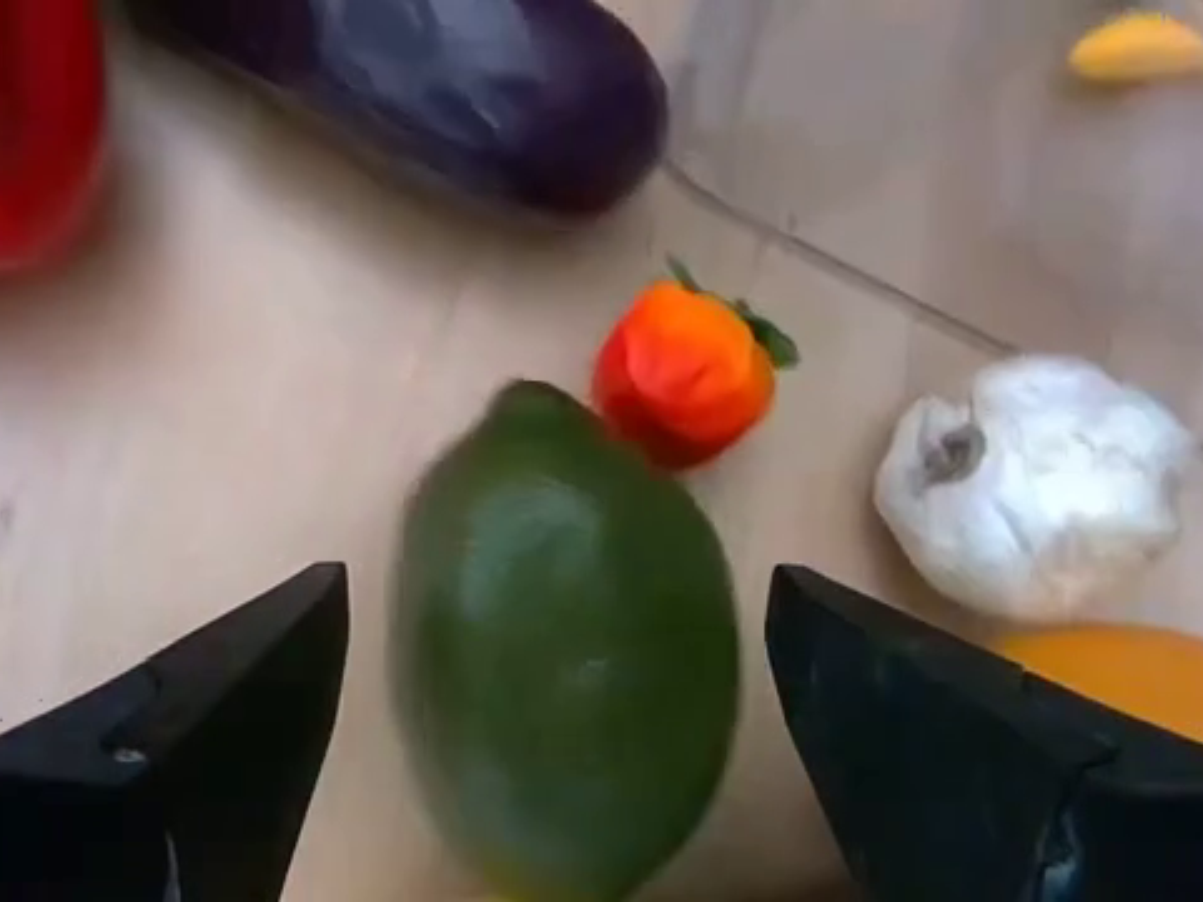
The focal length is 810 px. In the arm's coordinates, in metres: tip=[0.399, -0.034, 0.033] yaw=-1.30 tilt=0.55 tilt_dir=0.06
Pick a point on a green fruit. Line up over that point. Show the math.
Green fruit: at (565, 652)
Where the gripper would land: (566, 600)
Offset right in the image: about -0.002 m
Offset up in the image: about -0.006 m
Image right, in the arm's axes = (cos(yaw), sin(yaw)) = (cos(-1.30), sin(-1.30)) = (0.267, -0.964)
Image up, in the arm's axes = (-sin(yaw), cos(yaw)) = (0.964, 0.267)
Move = offset right * image right + offset up * image up = -0.002 * (0.267, -0.964) + (-0.006) * (0.964, 0.267) = (-0.006, 0.000) m
New position = tip + move = (0.399, -0.034) + (-0.006, 0.000) = (0.393, -0.034) m
Distance to move = sqrt((-0.006)^2 + 0.000^2) = 0.006 m
Lined up before moving (within 0.02 m)? 0.006 < 0.02, so yes
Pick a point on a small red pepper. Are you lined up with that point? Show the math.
Small red pepper: at (692, 352)
Where the gripper would land: (566, 600)
Offset right in the image: about 0.025 m
Offset up in the image: about 0.040 m
Image right, in the arm's axes = (cos(yaw), sin(yaw)) = (cos(-1.30), sin(-1.30)) = (0.267, -0.964)
Image up, in the arm's axes = (-sin(yaw), cos(yaw)) = (0.964, 0.267)
Move = offset right * image right + offset up * image up = 0.025 * (0.267, -0.964) + 0.040 * (0.964, 0.267) = (0.045, -0.013) m
New position = tip + move = (0.399, -0.034) + (0.045, -0.013) = (0.444, -0.047) m
Distance to move = sqrt(0.045^2 + (-0.013)^2) = 0.047 m
Lined up (within 0.02 m)? 0.047 >= 0.02, so no
